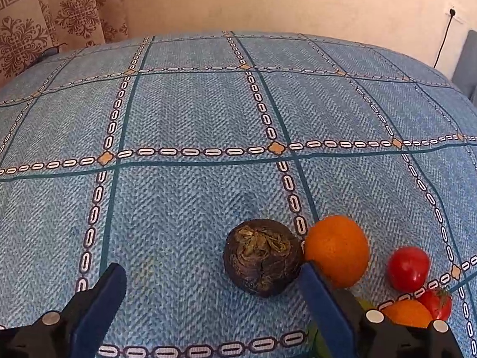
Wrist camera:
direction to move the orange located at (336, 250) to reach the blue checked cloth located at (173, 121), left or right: left
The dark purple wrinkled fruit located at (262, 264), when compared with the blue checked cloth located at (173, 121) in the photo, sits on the right.
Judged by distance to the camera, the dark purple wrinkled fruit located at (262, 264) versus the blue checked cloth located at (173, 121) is closer.
